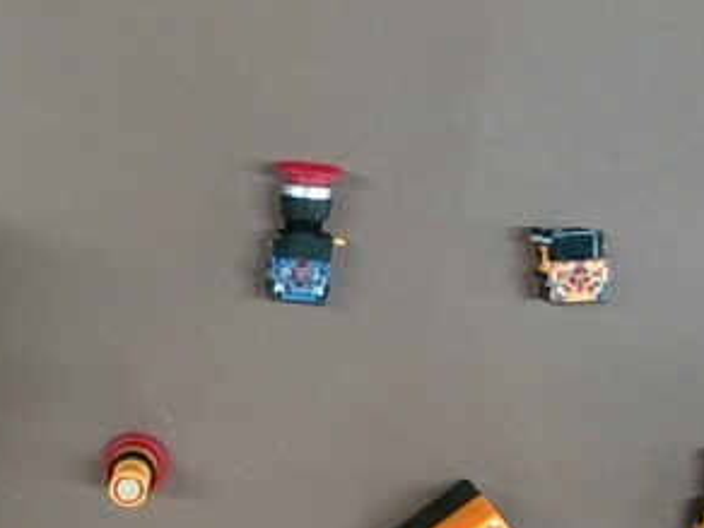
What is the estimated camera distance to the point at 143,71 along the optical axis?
52.6 cm

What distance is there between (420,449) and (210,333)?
0.480 ft

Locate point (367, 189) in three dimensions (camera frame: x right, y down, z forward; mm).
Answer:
(8, -43, 551)

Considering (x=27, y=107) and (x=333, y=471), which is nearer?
(x=27, y=107)

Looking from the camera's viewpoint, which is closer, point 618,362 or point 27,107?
point 27,107

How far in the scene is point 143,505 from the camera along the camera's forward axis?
0.55m

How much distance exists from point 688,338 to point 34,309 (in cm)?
39.3

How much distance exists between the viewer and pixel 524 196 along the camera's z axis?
0.56 m

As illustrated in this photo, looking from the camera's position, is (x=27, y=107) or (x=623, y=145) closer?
(x=27, y=107)

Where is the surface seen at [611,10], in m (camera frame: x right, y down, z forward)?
(0.147, -0.144, 0.560)

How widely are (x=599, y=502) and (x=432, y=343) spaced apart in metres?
0.15

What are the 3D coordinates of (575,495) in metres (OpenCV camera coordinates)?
(0.137, 0.144, 0.588)

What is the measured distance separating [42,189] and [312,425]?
0.692ft

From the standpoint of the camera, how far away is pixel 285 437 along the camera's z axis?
0.56 metres

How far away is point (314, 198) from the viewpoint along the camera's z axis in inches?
20.44

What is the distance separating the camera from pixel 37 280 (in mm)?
530

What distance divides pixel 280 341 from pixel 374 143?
0.13 metres

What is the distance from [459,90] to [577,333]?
16.2 cm

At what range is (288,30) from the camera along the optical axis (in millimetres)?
535

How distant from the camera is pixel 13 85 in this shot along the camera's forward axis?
0.52 metres

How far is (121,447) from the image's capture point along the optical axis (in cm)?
53.7
